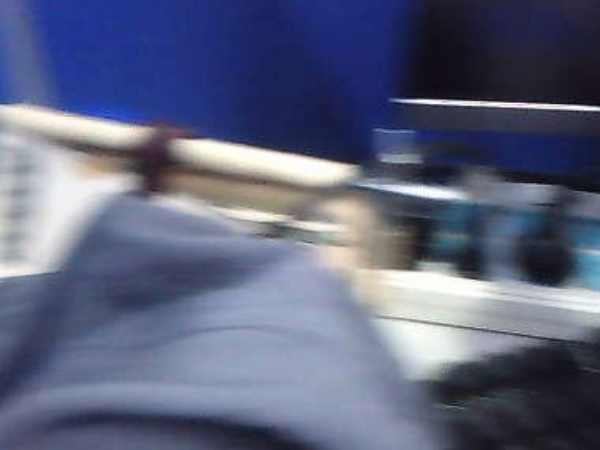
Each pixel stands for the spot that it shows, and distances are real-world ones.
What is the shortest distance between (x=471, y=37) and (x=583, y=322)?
17.9 cm

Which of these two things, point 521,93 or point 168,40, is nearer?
point 521,93

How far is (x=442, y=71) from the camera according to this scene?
13.58 inches

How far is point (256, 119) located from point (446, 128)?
202mm

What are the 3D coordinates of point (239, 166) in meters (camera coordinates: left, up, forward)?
(0.026, 0.025, 0.312)

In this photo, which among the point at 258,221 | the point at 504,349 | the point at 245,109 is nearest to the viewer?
the point at 258,221

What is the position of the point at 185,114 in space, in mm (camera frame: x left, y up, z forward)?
(83, 80, 525)

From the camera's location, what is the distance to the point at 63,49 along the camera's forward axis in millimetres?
491

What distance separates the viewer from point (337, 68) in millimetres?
505

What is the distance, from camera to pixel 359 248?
31.5 cm

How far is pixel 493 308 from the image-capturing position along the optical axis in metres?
0.42

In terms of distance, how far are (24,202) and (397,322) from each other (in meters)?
0.22

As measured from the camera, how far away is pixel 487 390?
1.158 feet

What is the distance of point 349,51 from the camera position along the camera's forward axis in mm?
497

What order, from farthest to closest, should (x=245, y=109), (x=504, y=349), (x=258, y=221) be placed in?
(x=245, y=109), (x=504, y=349), (x=258, y=221)

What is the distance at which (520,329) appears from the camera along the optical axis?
0.41 metres

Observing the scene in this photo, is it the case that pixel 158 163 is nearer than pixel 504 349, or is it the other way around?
pixel 158 163

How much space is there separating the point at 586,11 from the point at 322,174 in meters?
0.14

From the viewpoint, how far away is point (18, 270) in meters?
0.34

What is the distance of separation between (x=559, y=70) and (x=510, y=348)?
15.7 centimetres

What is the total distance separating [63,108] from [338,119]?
0.20 meters

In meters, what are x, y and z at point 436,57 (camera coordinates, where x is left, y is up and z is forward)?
(-0.064, 0.078, 0.342)

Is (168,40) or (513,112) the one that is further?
(168,40)
